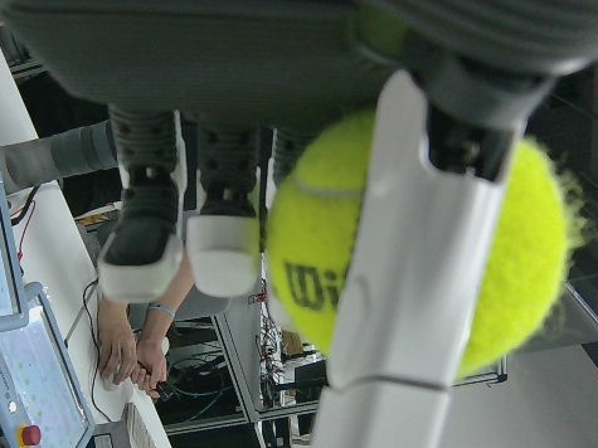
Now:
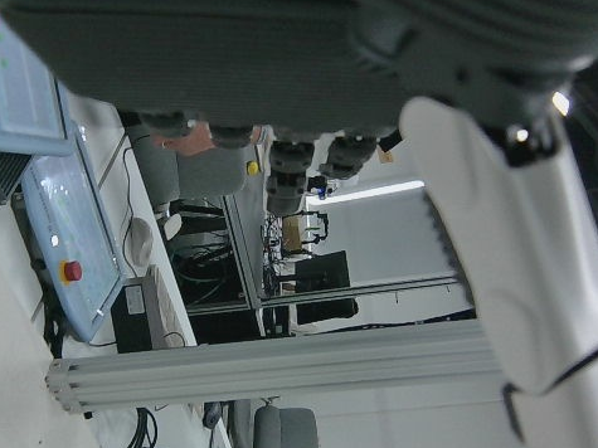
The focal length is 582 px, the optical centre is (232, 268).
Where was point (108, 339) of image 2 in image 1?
out of view
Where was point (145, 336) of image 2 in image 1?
out of view
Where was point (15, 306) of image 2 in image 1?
out of view
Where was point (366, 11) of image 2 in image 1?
on the gripper
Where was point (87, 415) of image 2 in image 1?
out of view
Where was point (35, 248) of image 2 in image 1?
out of view
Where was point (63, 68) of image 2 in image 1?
on the gripper
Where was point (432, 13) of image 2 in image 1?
on the gripper
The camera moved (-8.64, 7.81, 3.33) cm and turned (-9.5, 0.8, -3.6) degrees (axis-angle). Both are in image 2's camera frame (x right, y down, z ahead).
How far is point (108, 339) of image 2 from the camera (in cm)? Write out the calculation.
Match in image 1: out of view, so can't triangulate
Estimated depth ≈ 105.0 cm
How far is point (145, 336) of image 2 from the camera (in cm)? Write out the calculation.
Match in image 1: out of view, so can't triangulate
Estimated depth ≈ 107.4 cm
